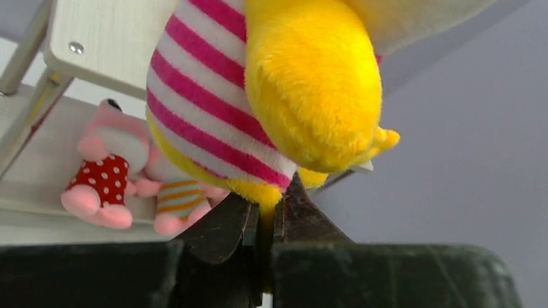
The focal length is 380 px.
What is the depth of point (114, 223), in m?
0.52
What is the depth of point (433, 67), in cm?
97.7
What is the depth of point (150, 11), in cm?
42.0
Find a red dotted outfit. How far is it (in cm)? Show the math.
Location: (104, 175)
Edges: (80, 166), (124, 187)
Size in the image = √((124 - 80)² + (187 - 166)²) = 49 px
Physical size ≈ 6.5 cm
Distance = focal length × physical size / size in the image = 380 × 6.5 / 49 = 50.4 cm
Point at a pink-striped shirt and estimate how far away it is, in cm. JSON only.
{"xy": [196, 98], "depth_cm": 11.0}
